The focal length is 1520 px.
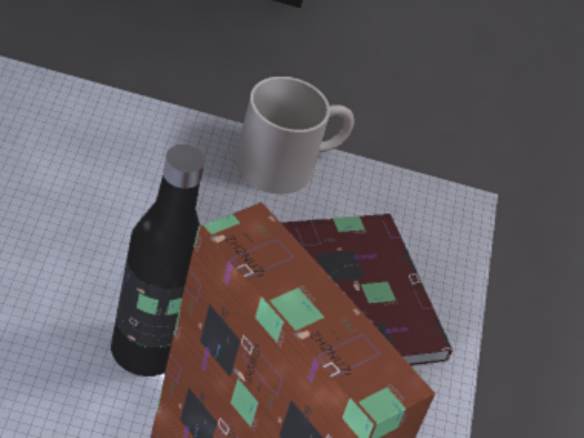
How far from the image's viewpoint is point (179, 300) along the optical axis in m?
1.236

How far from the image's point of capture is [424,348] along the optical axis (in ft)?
4.478

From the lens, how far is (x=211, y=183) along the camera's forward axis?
147.9 centimetres

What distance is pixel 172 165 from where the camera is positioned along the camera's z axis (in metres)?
1.151

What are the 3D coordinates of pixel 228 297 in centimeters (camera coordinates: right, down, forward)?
(-4.3, 5.3, 103.5)

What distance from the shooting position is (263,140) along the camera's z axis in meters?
1.446

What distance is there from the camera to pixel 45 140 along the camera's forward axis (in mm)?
1473

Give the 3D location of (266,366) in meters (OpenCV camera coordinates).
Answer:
(-0.017, 0.100, 1.025)

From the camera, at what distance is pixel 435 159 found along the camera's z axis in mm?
2579

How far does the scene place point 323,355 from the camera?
97.7 centimetres

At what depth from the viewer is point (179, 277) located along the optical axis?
1213 millimetres

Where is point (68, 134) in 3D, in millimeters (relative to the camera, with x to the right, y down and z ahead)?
(-215, -81, 1485)
